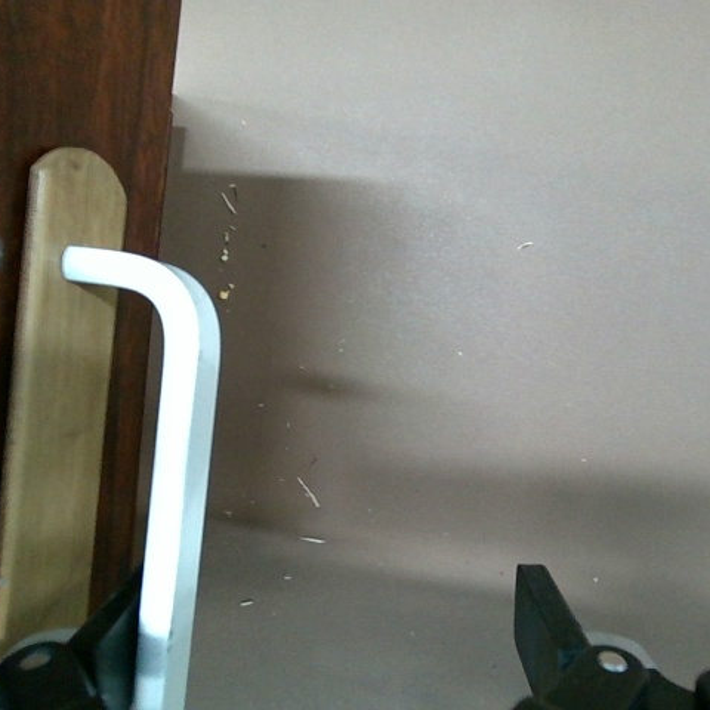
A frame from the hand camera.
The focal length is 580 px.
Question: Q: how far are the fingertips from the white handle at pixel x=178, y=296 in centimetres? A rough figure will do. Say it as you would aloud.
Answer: ten centimetres

